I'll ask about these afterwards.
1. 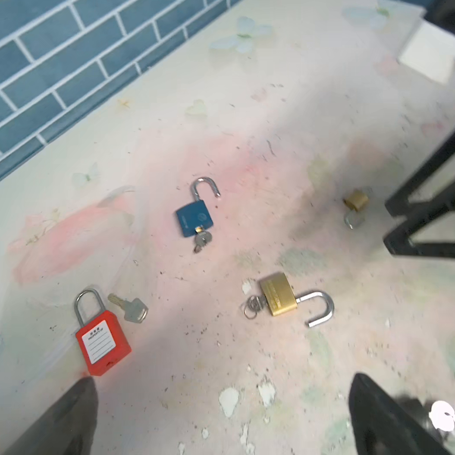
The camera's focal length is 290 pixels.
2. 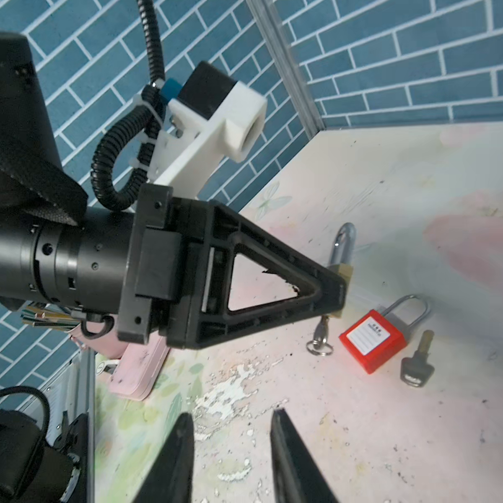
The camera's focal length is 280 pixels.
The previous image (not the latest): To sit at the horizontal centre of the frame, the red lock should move right.
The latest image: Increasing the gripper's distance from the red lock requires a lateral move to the left.
